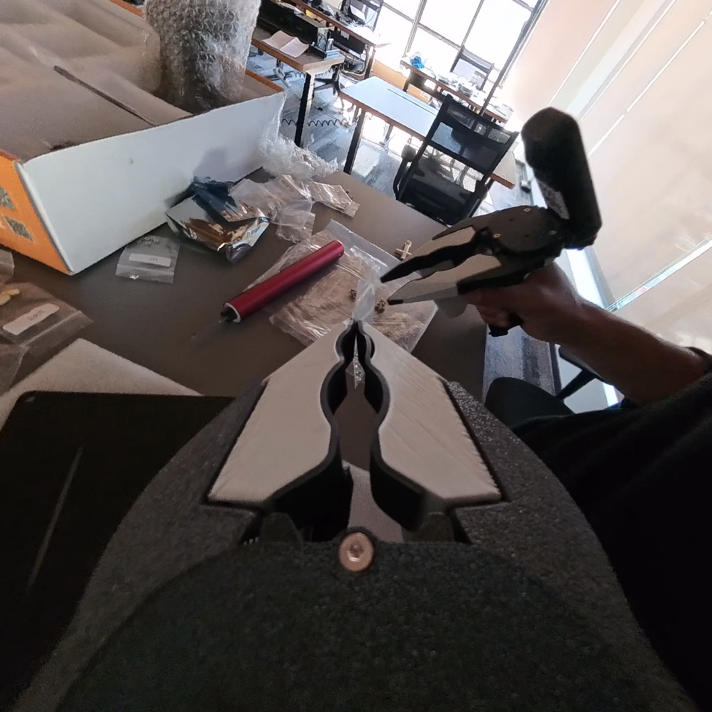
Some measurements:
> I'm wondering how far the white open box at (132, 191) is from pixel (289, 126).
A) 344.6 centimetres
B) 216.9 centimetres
A
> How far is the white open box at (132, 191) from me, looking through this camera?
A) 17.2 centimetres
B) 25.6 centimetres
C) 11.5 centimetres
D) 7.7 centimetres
B
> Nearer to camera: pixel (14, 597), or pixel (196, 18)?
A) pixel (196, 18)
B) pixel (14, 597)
B
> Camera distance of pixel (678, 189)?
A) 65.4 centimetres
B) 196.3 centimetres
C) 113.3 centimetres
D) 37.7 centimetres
B
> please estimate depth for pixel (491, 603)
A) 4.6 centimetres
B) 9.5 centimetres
A
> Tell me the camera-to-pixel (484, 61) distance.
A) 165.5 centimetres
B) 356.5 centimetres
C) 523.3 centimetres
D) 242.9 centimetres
B
